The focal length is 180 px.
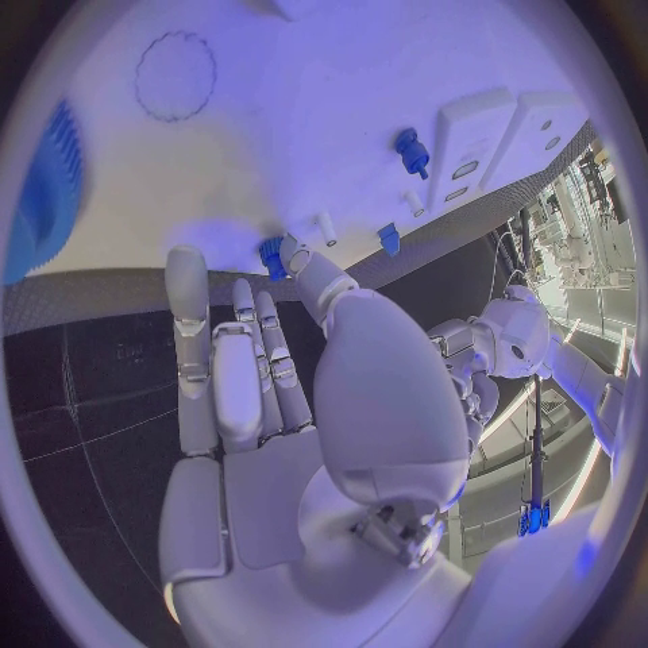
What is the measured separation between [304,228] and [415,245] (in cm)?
23.9

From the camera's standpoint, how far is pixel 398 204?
0.443ft

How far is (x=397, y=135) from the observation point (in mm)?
68

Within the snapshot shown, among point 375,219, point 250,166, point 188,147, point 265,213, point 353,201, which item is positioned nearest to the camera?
point 188,147

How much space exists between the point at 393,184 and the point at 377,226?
5.7 cm

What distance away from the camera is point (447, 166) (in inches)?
3.41

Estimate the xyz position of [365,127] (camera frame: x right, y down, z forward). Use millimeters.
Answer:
(21, -69, 61)

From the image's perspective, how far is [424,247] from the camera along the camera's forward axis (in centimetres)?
31.9

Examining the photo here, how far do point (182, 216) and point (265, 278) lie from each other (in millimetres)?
116

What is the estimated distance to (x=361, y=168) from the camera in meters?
0.085

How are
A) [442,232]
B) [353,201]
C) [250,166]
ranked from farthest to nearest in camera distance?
[442,232] → [353,201] → [250,166]

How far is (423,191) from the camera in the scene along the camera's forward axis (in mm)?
122

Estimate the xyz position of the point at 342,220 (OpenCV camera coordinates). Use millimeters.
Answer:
(19, -64, 133)

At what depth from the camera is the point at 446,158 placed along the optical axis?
79 mm

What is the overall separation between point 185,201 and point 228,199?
2.0 cm

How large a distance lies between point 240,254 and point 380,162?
4.04 inches

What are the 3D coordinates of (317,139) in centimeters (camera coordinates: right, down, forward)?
(0.0, -6.2, 6.2)

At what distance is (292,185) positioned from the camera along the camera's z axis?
8.2cm

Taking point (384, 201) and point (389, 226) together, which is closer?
point (384, 201)

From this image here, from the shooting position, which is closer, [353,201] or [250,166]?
[250,166]

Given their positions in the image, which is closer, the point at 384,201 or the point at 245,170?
the point at 245,170

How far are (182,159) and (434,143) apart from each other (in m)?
0.126

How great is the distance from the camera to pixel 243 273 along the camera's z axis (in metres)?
0.150
